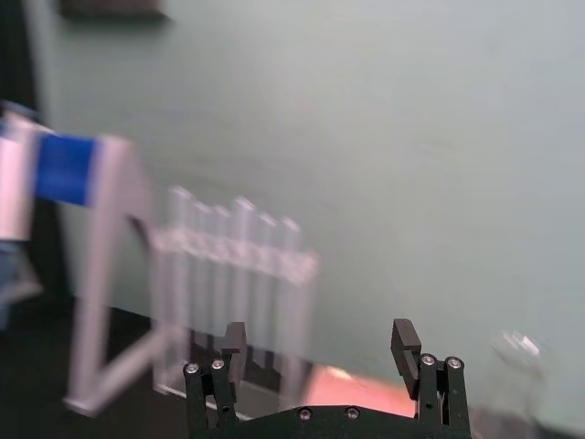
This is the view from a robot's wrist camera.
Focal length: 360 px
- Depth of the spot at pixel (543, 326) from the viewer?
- 65 centimetres
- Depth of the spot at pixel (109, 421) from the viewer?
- 36 centimetres
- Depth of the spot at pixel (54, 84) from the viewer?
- 83 centimetres
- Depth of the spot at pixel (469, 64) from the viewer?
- 58 centimetres
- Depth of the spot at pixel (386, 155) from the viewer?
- 65 centimetres
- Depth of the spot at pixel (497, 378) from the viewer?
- 28 centimetres
